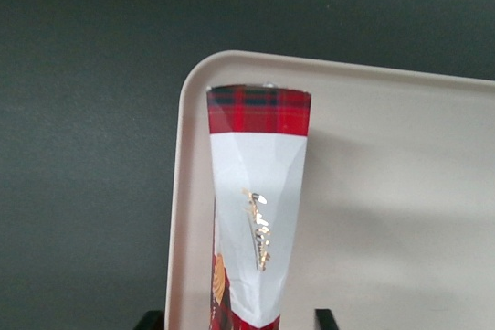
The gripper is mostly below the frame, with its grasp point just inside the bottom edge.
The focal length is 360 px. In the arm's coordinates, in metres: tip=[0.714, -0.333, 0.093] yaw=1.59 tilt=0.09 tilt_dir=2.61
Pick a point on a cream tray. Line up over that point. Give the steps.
Cream tray: at (424, 165)
Going straight down, the gripper lands at: (235, 320)
Offset right in the image ~ 0.129 m
Offset up in the image ~ 0.073 m
Image right, in the arm's axes = (cos(yaw), sin(yaw)) = (cos(1.59), sin(1.59)) = (-0.019, 1.000)
Image up, in the arm's axes = (-sin(yaw), cos(yaw)) = (-1.000, -0.019)
Move = offset right * image right + offset up * image up = 0.129 * (-0.019, 1.000) + 0.073 * (-1.000, -0.019) = (-0.075, 0.128) m
New position = tip + move = (0.714, -0.333) + (-0.075, 0.128) = (0.639, -0.205) m
Distance to move = sqrt((-0.075)**2 + 0.128**2) = 0.148 m
Lined up already (within 0.02 m)? 0.148 >= 0.02, so no
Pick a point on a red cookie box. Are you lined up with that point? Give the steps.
Red cookie box: at (258, 211)
Going straight down, the gripper lands at: (235, 320)
Offset right in the image ~ 0.010 m
Offset up in the image ~ 0.054 m
Image right, in the arm's axes = (cos(yaw), sin(yaw)) = (cos(1.59), sin(1.59)) = (-0.019, 1.000)
Image up, in the arm's axes = (-sin(yaw), cos(yaw)) = (-1.000, -0.019)
Move = offset right * image right + offset up * image up = 0.010 * (-0.019, 1.000) + 0.054 * (-1.000, -0.019) = (-0.054, 0.009) m
New position = tip + move = (0.714, -0.333) + (-0.054, 0.009) = (0.660, -0.324) m
Distance to move = sqrt((-0.054)**2 + 0.009**2) = 0.055 m
Lined up (within 0.02 m)? 0.055 >= 0.02, so no
